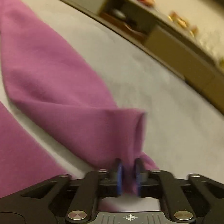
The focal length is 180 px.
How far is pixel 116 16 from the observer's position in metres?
1.408

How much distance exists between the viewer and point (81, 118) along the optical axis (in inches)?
5.46

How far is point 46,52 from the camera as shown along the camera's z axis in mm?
212

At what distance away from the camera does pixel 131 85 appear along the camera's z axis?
0.265m

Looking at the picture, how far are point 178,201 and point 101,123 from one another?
0.088 meters

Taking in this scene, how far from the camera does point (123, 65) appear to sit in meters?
0.299

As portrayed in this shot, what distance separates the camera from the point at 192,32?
4.430ft

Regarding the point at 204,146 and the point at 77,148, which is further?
the point at 204,146

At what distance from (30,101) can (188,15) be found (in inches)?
63.53

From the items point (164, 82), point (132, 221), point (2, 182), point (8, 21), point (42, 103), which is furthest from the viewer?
point (164, 82)

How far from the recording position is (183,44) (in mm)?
1145

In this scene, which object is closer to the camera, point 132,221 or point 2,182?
point 132,221

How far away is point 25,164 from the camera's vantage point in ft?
0.415

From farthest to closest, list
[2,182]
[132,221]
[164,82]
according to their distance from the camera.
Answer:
[164,82], [2,182], [132,221]

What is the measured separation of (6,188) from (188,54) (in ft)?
4.272

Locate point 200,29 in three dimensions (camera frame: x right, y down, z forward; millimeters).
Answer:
(750, -747, 1321)

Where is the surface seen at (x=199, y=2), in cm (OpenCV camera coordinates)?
(70.9, -97.0, 120.4)

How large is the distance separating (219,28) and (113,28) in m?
0.903

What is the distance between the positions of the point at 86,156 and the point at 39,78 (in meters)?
0.097

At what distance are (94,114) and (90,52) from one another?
0.581 feet

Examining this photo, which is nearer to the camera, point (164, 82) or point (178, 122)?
point (178, 122)

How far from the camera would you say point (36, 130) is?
0.466ft

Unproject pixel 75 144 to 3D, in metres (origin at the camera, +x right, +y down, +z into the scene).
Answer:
(-0.028, 0.025, 0.135)
